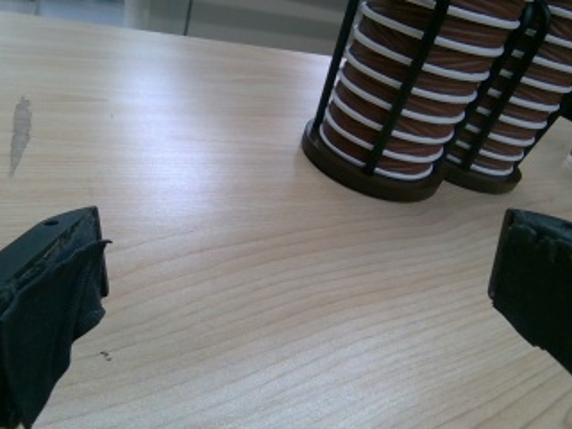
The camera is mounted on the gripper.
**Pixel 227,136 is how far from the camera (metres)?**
About 0.278 m.

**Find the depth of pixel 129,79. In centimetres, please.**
Roughly 31.0 cm from the viewpoint.

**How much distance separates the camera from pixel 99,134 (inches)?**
Somewhere near 9.2 in.

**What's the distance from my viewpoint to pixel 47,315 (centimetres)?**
The depth is 6.3 cm.

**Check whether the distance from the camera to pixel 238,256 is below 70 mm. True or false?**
False.

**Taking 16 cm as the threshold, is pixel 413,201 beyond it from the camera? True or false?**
True.

